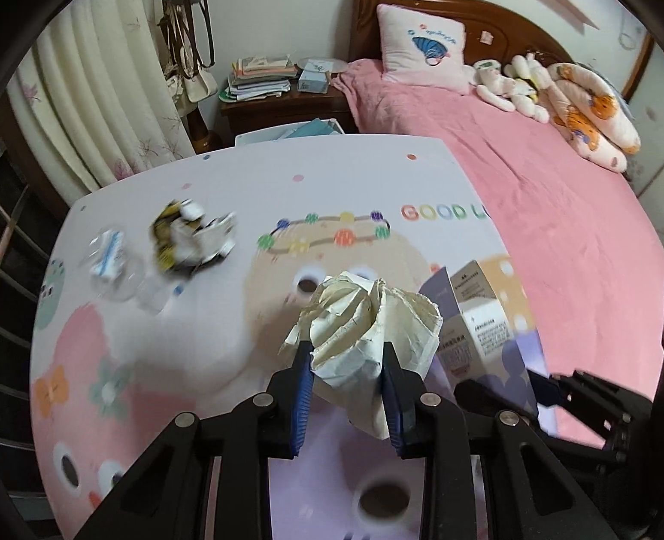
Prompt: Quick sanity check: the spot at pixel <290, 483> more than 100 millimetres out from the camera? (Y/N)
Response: Y

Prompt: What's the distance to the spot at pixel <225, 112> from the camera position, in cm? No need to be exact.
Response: about 81 centimetres

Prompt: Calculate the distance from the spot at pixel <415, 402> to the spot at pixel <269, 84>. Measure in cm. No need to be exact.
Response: about 107 centimetres

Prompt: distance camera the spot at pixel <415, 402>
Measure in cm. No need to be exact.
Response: about 7 centimetres

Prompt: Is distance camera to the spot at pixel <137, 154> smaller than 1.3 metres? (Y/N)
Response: Y

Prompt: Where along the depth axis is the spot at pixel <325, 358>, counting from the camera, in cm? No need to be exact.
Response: about 10 centimetres

